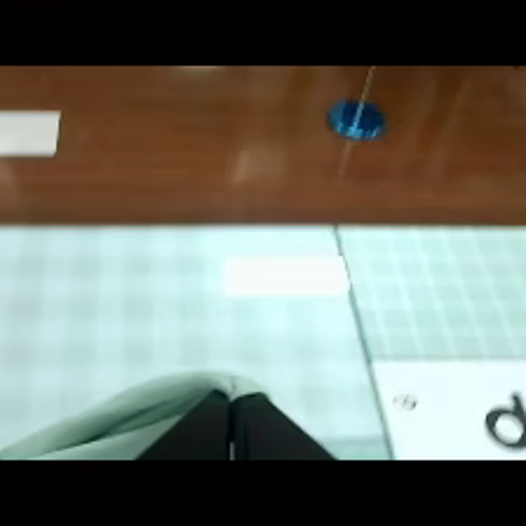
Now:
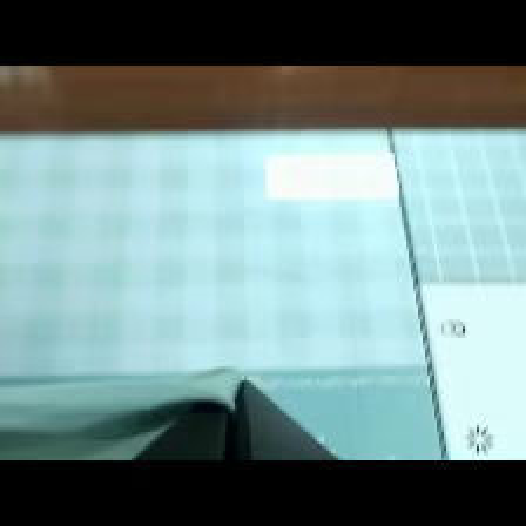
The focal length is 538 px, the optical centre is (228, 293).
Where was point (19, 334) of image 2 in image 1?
out of view
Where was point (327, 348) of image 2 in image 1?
hidden
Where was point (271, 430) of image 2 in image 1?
on the gripper
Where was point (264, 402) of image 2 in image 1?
on the gripper
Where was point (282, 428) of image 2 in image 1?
on the gripper
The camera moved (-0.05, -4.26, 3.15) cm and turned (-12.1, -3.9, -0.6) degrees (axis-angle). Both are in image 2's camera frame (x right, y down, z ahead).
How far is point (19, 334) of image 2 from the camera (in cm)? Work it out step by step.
Same point in image 1: out of view, so can't triangulate
Estimated depth: about 61.1 cm
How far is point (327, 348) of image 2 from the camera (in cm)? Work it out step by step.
Same point in image 1: hidden, so can't triangulate
Estimated depth: about 60.3 cm
